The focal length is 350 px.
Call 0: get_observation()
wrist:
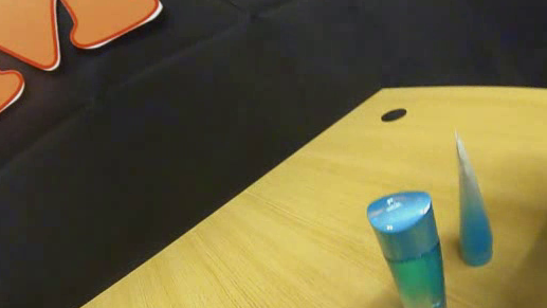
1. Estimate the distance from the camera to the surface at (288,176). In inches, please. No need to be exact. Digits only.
24
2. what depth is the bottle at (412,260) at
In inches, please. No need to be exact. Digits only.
7
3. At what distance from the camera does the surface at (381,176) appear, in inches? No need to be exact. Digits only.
18
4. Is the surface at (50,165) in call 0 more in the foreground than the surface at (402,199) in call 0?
nope
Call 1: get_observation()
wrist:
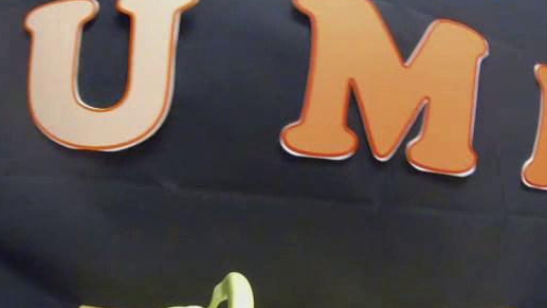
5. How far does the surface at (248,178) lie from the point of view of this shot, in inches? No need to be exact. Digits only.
22
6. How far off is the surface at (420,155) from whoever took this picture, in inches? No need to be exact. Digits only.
23
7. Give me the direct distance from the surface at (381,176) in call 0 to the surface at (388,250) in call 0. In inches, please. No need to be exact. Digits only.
12
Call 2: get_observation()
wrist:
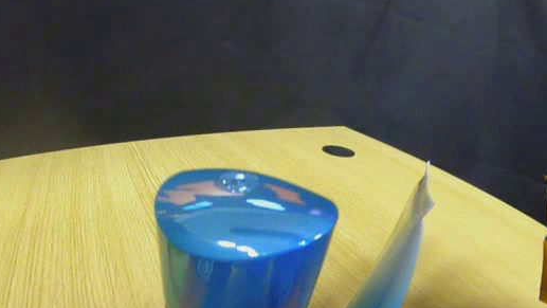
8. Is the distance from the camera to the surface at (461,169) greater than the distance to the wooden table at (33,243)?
yep
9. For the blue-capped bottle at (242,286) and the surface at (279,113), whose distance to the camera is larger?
surface at (279,113)
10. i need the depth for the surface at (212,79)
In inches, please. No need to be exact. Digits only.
22
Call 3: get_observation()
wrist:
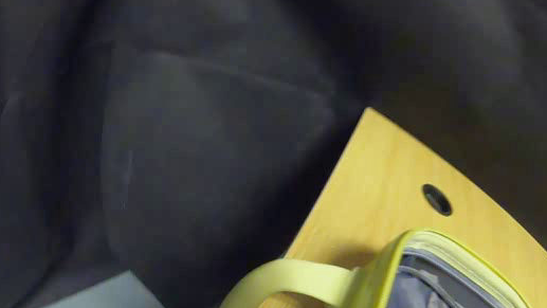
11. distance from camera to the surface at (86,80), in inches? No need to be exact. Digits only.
18
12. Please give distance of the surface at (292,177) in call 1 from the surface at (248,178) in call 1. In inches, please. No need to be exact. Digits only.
3
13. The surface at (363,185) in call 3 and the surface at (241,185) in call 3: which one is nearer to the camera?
surface at (363,185) in call 3
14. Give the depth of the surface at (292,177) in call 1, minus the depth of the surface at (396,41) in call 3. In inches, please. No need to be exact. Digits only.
4
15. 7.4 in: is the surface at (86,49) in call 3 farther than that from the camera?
yep
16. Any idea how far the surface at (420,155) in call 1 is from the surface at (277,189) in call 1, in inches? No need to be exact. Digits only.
11
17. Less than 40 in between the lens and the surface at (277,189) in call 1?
yep
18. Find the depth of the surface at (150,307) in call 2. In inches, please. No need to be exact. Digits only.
8
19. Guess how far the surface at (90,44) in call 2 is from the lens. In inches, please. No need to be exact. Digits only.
16
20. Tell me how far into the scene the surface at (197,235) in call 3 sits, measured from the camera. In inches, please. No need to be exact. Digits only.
25
